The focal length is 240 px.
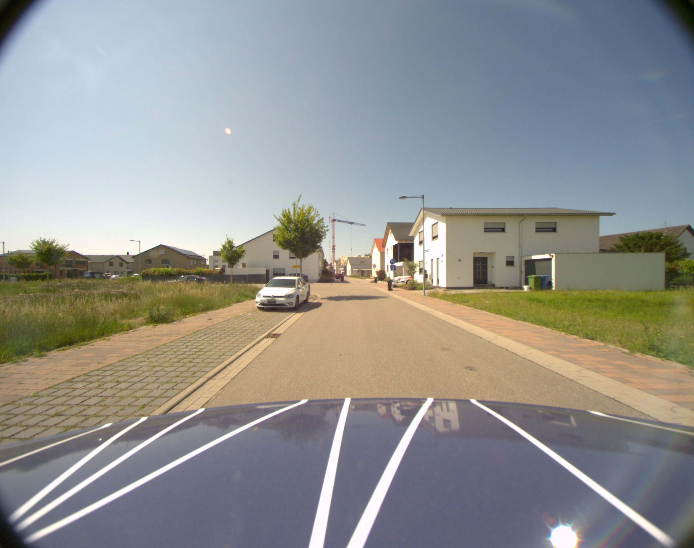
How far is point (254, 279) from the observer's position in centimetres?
3556

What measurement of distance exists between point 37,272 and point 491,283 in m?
91.4

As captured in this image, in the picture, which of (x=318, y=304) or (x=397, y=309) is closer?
(x=397, y=309)

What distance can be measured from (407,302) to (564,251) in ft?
47.9

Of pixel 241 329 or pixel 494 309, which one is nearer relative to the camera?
pixel 241 329

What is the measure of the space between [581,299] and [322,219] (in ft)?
51.3

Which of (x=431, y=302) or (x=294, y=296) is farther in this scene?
(x=431, y=302)

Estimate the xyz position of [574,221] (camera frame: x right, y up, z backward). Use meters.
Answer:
(17.29, 4.18, -18.62)

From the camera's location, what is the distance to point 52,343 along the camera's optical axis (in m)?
4.98

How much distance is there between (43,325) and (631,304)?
78.3 ft

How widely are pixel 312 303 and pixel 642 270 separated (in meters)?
21.3

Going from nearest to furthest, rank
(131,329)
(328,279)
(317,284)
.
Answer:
(131,329) < (317,284) < (328,279)

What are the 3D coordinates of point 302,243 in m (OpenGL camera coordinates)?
(-3.01, 2.17, -16.09)

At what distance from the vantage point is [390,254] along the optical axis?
1608 inches

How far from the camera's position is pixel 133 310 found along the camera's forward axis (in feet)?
28.8

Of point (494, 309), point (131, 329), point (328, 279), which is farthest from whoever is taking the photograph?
point (328, 279)

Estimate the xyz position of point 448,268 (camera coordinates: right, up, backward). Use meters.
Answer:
(7.67, 0.64, -18.66)

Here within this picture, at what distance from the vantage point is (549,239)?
18.7 metres

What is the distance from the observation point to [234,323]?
27.4 ft

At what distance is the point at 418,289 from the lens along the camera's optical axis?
20289mm

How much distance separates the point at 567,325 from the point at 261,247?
39.6 metres

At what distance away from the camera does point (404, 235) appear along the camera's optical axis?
120 ft

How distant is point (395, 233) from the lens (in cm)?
3684
